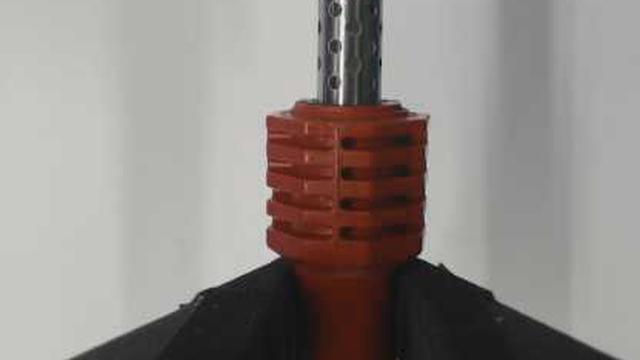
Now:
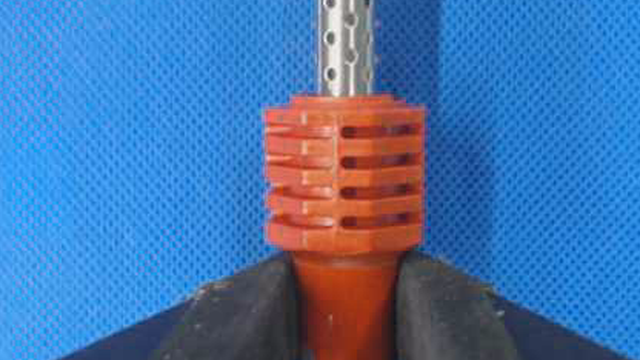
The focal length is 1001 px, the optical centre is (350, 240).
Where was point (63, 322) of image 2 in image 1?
out of view
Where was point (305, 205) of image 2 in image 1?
moved
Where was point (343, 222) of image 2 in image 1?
moved
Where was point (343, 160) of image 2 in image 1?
moved
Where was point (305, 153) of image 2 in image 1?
moved
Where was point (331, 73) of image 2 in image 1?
moved
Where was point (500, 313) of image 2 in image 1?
on the gripper
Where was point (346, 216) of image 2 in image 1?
moved
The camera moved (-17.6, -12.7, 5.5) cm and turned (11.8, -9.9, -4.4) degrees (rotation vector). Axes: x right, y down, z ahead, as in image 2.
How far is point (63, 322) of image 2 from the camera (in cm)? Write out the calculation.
Match in image 1: out of view, so can't triangulate
Depth by eye ≈ 16.0 cm
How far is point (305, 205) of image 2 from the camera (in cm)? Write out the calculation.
Match in image 1: it moved, so can't triangulate
Depth by eye ≈ 14.6 cm
